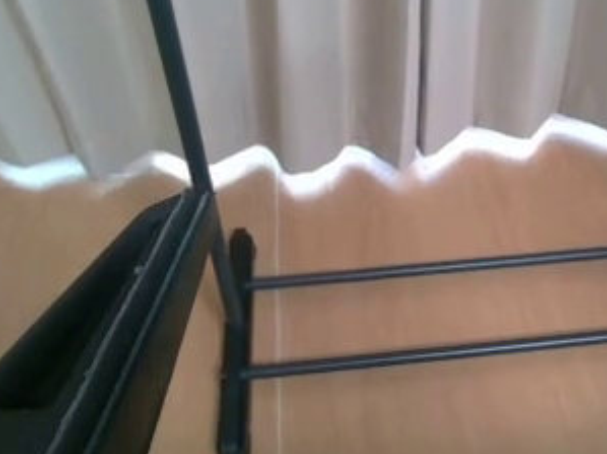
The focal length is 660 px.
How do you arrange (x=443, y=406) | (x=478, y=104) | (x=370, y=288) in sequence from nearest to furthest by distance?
(x=443, y=406) → (x=370, y=288) → (x=478, y=104)

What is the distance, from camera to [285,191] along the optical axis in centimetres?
126.1

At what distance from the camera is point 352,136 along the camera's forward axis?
50.18 inches

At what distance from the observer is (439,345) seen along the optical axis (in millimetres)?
966

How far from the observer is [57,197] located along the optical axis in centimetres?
131.9

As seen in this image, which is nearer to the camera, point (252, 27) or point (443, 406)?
point (443, 406)

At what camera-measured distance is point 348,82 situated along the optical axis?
46.81 inches

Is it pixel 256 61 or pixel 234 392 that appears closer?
pixel 234 392

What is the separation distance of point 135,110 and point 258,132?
21.8cm

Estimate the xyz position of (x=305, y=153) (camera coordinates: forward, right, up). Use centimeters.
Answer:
(123.8, 0.7, 13.6)

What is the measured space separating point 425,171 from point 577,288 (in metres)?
0.381

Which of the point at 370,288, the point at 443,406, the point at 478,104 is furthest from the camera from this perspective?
the point at 478,104

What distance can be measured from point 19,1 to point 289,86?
414mm

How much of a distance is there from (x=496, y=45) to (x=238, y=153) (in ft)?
1.680

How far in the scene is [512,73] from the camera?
1167 mm

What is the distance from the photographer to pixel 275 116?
1.196m

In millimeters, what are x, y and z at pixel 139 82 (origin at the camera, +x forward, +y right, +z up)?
(1202, -276, 249)

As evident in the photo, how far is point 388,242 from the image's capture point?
1.137 m

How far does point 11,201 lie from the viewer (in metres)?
1.330

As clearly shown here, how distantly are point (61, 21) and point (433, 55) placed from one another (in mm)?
591

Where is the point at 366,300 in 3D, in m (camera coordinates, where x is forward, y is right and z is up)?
(1.046, 0.100, -0.115)

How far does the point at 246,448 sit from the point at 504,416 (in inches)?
13.47
